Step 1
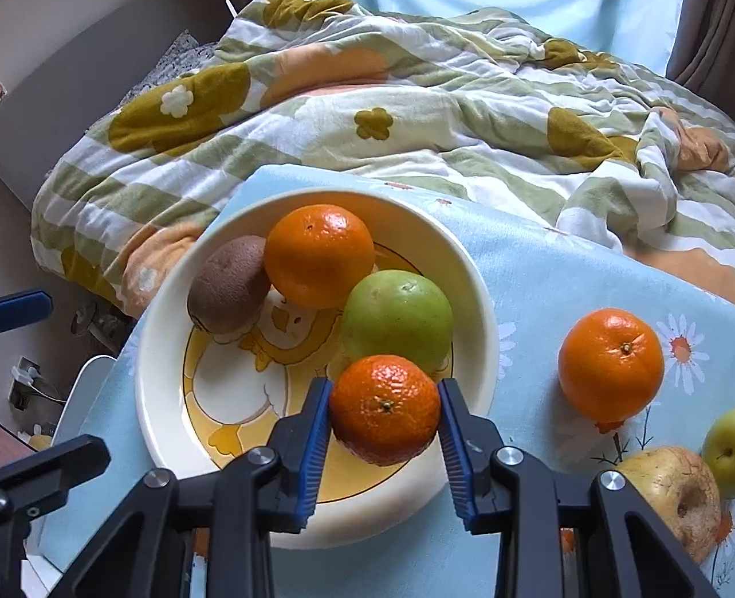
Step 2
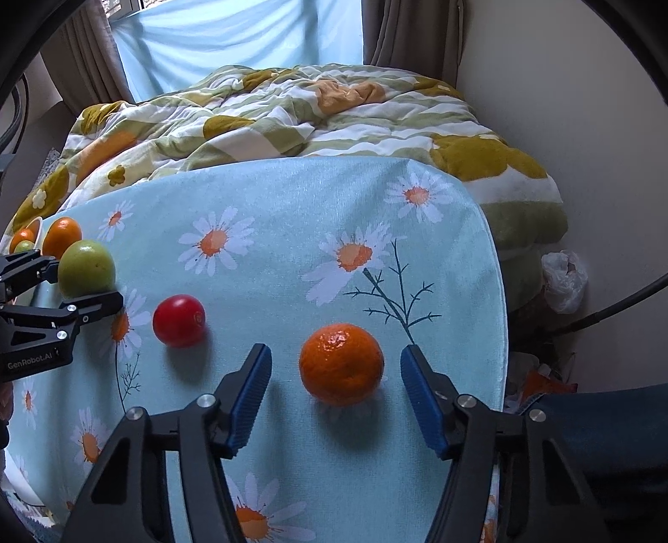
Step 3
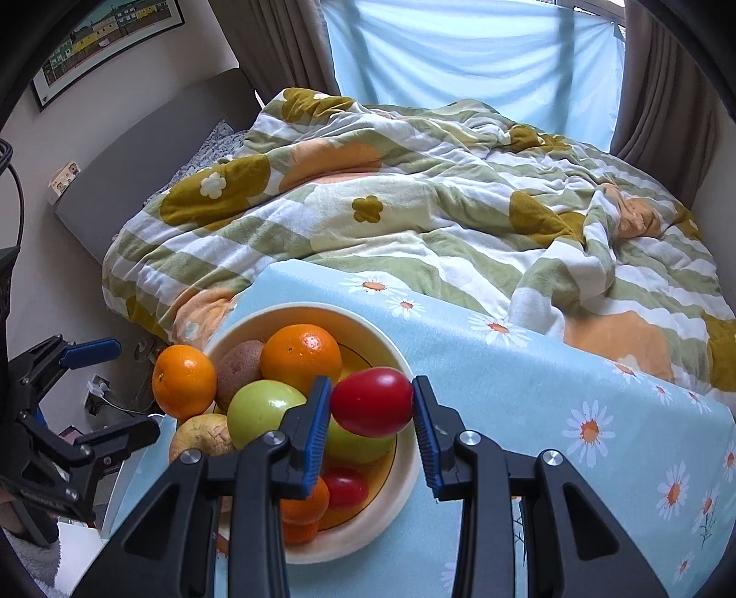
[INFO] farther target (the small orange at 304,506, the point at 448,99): point at 448,99
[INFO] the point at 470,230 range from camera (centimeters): 53
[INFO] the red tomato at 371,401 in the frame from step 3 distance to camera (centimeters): 10
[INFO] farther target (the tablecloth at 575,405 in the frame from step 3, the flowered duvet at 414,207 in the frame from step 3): flowered duvet
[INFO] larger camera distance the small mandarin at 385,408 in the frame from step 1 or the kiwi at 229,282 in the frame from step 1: kiwi
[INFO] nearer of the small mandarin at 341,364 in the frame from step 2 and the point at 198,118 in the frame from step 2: small mandarin at 341,364 in the frame from step 2
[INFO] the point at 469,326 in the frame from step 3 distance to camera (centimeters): 23
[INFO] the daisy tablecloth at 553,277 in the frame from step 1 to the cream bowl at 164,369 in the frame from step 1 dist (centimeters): 25
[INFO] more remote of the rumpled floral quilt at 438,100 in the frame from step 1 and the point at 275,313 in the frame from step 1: rumpled floral quilt at 438,100 in the frame from step 1
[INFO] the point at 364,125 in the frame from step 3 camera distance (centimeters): 61
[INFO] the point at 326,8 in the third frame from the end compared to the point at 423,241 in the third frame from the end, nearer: point at 423,241 in the third frame from the end
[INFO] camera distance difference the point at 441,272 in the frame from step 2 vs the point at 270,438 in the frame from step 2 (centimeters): 4
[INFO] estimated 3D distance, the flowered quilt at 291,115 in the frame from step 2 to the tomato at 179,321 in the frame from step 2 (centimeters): 57
